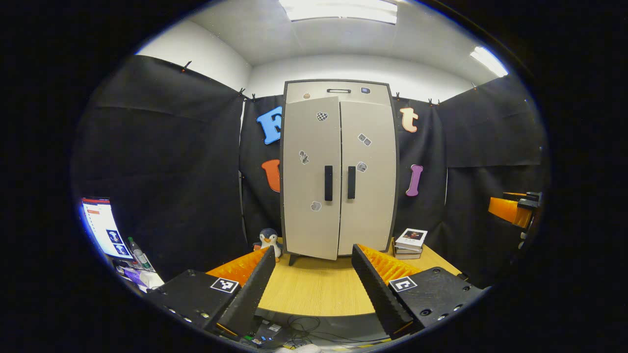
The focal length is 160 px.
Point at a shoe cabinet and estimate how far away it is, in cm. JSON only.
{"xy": [338, 171], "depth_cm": 43.8}
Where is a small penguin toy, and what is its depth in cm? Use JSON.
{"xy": [268, 240], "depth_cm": 61.6}
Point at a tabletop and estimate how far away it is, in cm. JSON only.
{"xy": [314, 289], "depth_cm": 45.1}
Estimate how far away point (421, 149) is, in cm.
81.7
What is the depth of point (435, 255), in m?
0.51
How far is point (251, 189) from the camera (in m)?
1.01
